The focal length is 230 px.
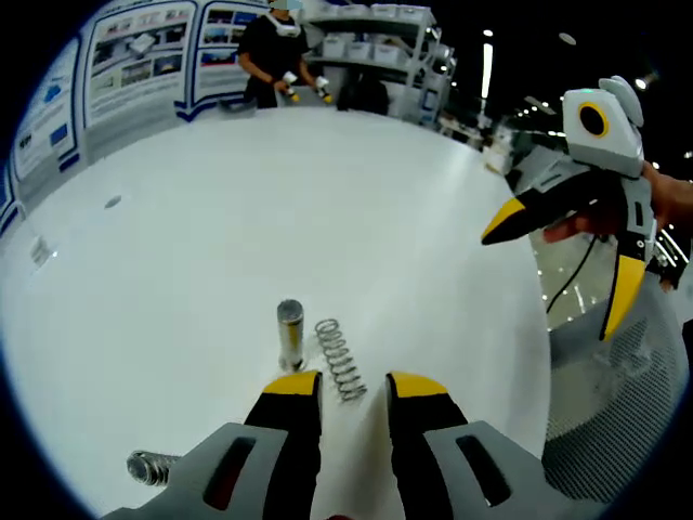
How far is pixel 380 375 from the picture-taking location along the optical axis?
0.440ft

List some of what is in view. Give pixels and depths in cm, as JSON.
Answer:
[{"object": "pin", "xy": [289, 329], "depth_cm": 9.3}, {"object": "spring", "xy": [339, 358], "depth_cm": 13.9}]

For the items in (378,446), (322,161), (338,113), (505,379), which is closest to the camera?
(378,446)

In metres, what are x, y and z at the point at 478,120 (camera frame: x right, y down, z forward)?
(3.216, -3.630, 4.275)

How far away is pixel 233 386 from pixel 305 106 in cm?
152.8

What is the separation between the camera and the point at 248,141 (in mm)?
441

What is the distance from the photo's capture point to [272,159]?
0.360 m

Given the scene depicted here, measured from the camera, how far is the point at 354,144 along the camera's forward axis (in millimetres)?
525

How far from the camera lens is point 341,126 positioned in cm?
71.9

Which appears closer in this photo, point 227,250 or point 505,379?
point 505,379

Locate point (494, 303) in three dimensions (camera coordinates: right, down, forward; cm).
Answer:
(14.8, 4.0, 20.0)

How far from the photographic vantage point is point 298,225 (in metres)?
0.230

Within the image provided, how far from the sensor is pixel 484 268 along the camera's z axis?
241 mm

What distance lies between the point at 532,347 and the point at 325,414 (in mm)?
203

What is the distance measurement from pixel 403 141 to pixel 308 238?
0.675 meters

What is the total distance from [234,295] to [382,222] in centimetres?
18.1

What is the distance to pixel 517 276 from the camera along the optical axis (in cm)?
24.4

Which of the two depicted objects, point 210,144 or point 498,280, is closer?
point 498,280
